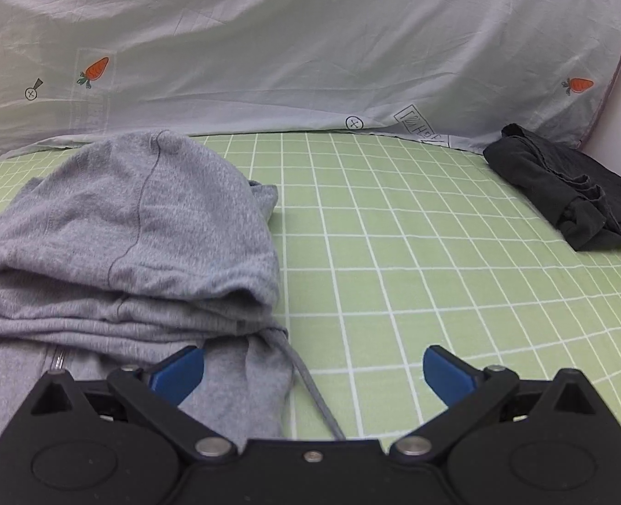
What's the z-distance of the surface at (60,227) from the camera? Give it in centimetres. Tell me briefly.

21.7 cm or so.

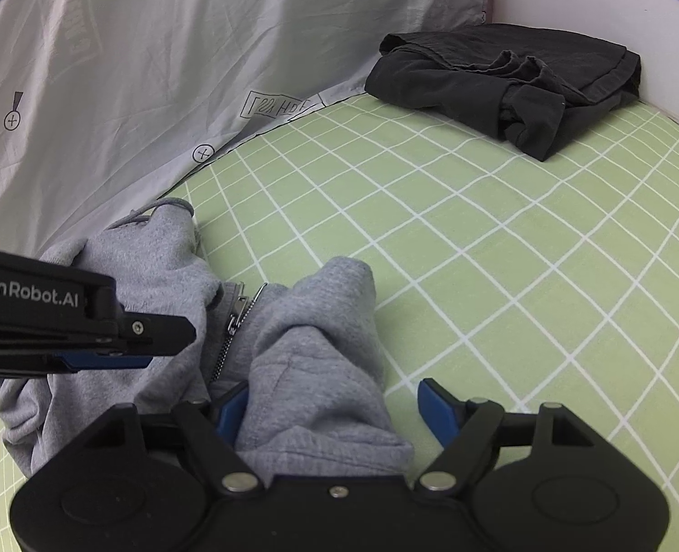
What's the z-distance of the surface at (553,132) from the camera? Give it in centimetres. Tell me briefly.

21.8 cm or so.

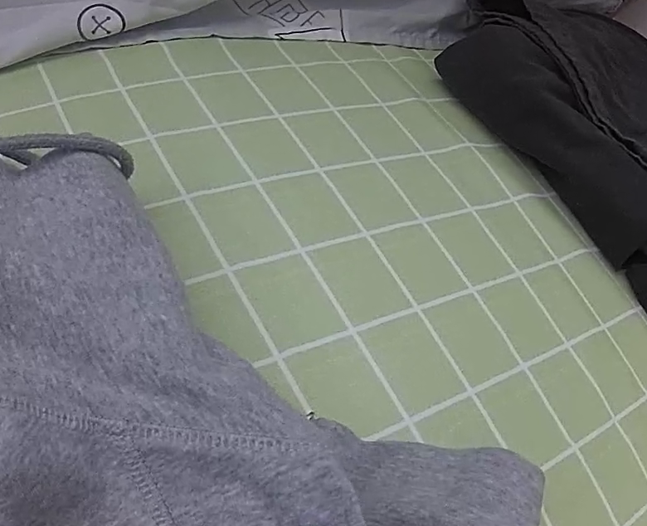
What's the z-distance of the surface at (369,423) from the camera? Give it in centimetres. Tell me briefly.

24.3 cm or so.

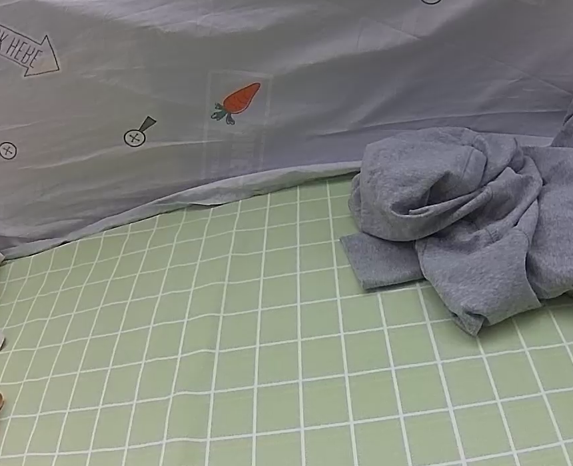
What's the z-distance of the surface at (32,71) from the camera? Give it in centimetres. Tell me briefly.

55.6 cm or so.

